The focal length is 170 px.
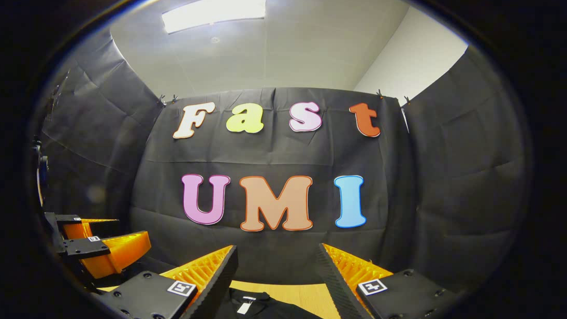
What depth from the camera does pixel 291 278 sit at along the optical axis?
62.8cm

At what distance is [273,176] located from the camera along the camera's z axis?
0.84 meters

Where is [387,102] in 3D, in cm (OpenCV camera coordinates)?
(79.9, -53.8, 108.7)

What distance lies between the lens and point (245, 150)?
2.990ft

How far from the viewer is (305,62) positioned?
6.316 feet

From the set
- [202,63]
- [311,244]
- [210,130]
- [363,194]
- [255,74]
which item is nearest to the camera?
[311,244]

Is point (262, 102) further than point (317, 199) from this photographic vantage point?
Yes

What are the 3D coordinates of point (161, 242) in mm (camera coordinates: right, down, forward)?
(-694, 504, 667)

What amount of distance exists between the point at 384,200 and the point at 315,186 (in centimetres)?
40.7

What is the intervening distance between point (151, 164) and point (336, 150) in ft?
3.74

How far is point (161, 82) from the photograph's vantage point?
1.74m

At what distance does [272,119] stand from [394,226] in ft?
3.25

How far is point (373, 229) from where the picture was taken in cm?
71.5

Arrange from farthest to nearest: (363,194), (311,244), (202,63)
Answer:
(202,63)
(363,194)
(311,244)

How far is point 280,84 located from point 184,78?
55.26 inches

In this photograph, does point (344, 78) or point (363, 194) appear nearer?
point (363, 194)

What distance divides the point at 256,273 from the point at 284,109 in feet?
3.52

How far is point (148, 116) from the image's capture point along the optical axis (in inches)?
36.28

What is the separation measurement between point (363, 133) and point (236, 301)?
3.896 feet

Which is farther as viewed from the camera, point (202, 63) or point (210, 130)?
point (202, 63)

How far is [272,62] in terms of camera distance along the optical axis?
1.91m

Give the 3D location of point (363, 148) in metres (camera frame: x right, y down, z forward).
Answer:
(0.461, -0.085, 0.917)

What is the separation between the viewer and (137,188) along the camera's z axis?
795 millimetres
